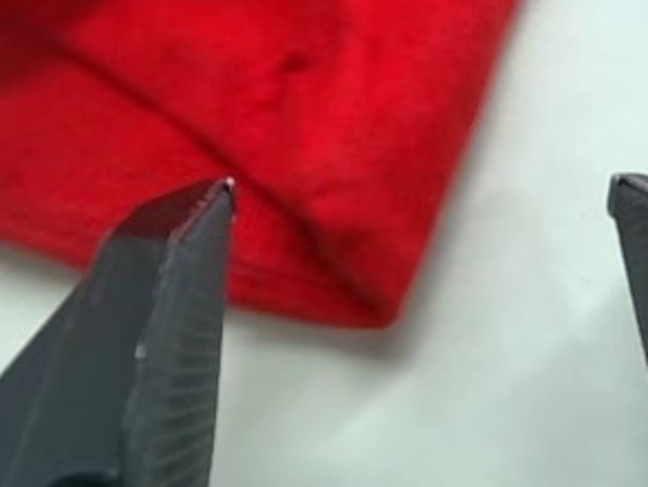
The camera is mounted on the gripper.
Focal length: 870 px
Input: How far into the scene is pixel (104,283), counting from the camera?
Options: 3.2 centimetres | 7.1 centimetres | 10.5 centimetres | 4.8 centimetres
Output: 7.1 centimetres
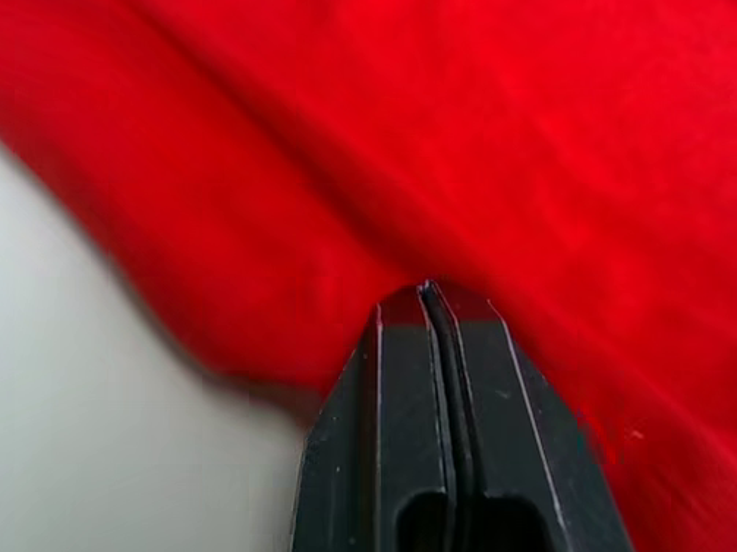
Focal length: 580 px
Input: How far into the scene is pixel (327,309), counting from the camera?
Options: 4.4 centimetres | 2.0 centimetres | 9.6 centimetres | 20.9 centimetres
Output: 9.6 centimetres
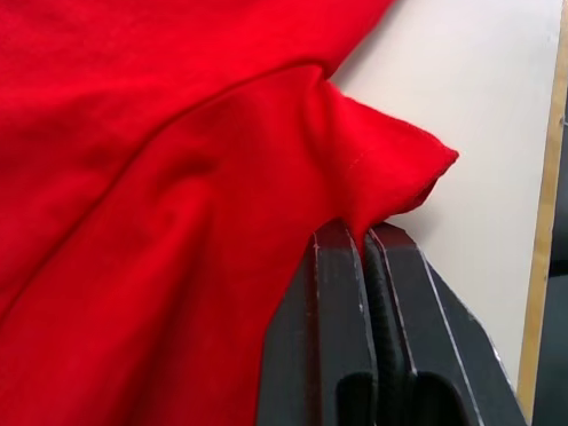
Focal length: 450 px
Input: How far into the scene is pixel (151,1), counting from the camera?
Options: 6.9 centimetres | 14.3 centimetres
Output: 14.3 centimetres
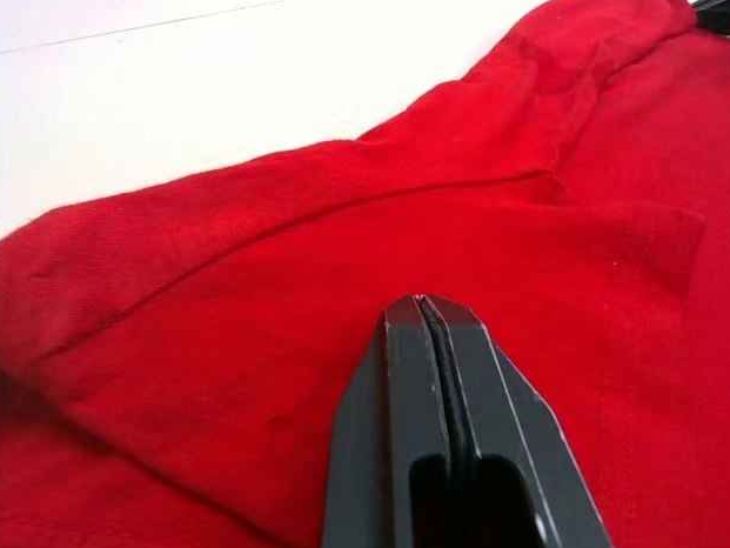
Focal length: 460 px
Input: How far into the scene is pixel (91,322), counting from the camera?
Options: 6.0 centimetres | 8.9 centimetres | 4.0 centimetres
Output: 8.9 centimetres
